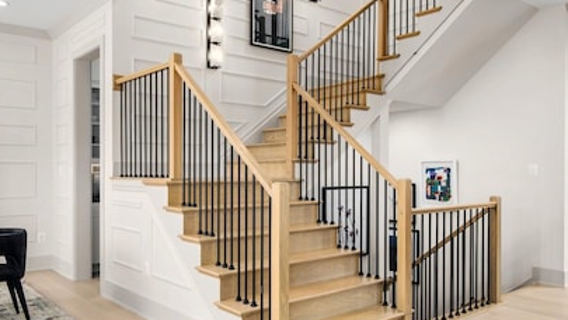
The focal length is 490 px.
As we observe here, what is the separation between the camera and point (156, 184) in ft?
13.1

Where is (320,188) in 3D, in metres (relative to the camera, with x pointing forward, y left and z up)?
(4.74, -0.35, -0.28)

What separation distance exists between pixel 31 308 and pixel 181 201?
1.85m

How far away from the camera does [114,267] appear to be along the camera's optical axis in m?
4.67

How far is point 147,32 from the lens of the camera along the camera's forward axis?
198 inches

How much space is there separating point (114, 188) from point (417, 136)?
425 centimetres

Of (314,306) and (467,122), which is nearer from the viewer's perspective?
(314,306)

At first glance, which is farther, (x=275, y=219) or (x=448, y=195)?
(x=448, y=195)

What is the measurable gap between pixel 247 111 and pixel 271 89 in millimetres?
476

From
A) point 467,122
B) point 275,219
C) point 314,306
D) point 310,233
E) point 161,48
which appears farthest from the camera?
point 467,122

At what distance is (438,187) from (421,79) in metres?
1.72

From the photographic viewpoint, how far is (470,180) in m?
6.18

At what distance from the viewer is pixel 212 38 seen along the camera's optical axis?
5480 millimetres

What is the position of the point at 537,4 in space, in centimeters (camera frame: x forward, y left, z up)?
(528, -274, 167)

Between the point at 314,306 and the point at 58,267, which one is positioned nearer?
the point at 314,306

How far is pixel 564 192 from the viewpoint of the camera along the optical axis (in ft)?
17.2

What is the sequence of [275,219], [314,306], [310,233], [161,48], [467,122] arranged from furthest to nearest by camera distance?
[467,122] > [161,48] > [310,233] > [314,306] > [275,219]

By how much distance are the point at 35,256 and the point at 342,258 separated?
4121mm

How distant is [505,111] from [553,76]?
65cm

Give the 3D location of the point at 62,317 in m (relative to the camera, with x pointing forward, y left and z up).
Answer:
(4.16, 1.89, -1.34)

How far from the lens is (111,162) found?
4.85 metres

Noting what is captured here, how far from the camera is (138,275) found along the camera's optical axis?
4270mm

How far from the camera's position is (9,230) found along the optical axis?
4142mm
